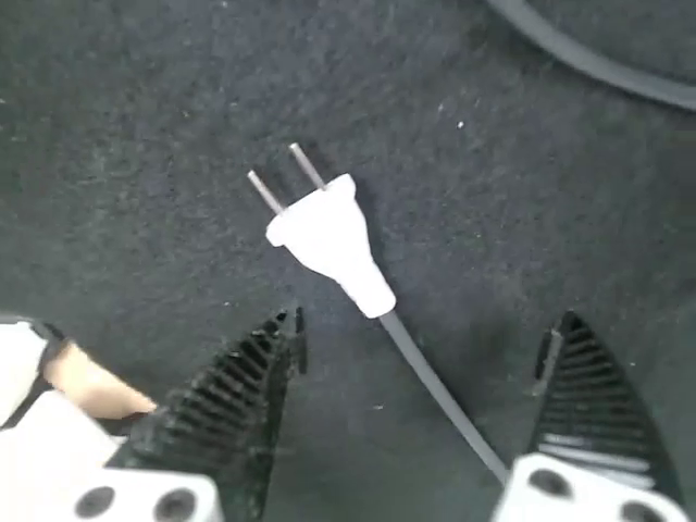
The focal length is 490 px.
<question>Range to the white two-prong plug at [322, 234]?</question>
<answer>~13 centimeters.</answer>
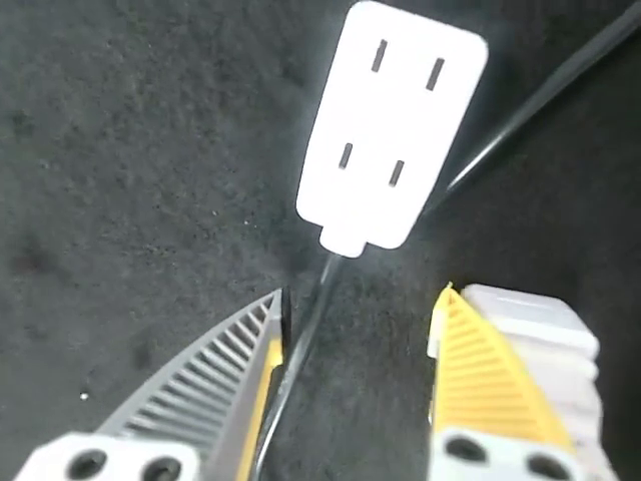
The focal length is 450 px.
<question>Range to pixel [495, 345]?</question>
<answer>~10 centimeters.</answer>
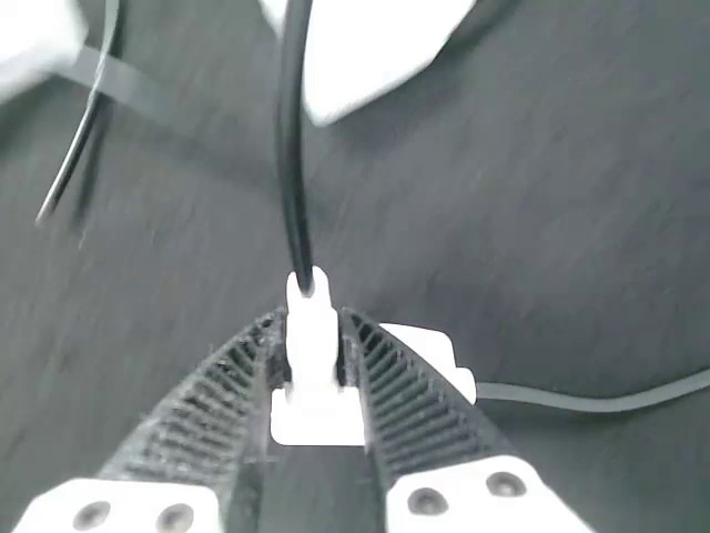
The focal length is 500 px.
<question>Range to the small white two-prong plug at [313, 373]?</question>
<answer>~12 centimeters.</answer>
